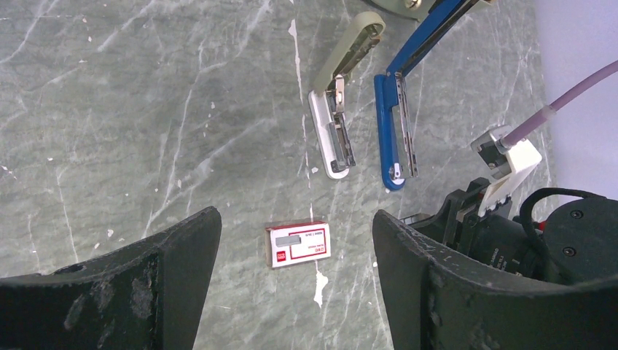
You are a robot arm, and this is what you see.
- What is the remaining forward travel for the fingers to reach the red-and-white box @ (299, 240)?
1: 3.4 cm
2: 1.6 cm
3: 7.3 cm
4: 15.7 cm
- 3
